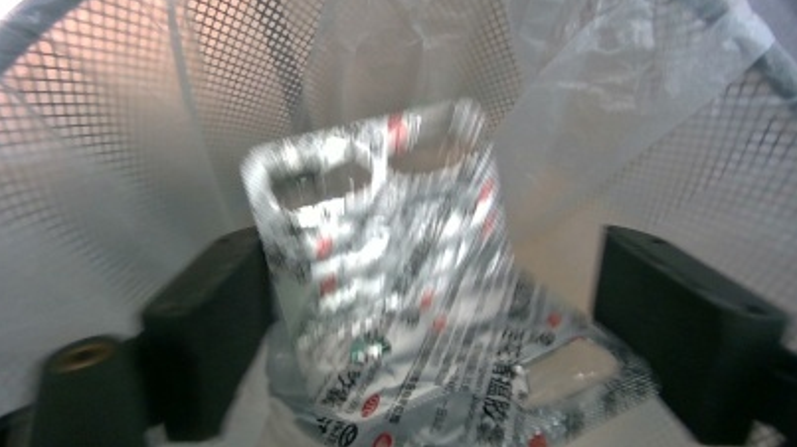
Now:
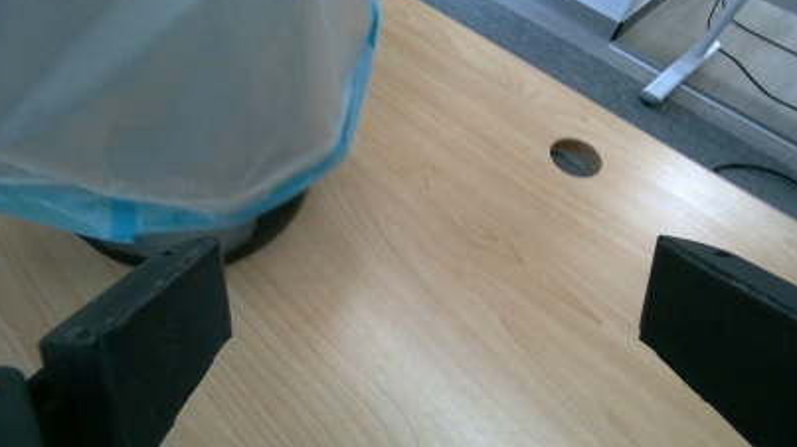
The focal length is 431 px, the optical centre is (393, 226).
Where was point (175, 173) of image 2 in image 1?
out of view
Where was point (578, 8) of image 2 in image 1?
out of view
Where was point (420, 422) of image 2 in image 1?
out of view
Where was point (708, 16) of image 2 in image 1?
out of view
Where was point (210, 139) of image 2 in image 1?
out of view
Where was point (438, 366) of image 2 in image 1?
out of view
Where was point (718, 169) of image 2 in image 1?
out of view
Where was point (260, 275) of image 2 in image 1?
out of view
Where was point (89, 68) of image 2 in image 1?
out of view
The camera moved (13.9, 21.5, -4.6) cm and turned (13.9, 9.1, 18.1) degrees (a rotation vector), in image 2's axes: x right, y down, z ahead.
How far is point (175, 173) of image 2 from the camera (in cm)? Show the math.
Same point in image 1: out of view, so can't triangulate
Depth ~ 18.3 cm
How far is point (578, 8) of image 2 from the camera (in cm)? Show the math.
Same point in image 1: out of view, so can't triangulate
Depth ~ 157.4 cm
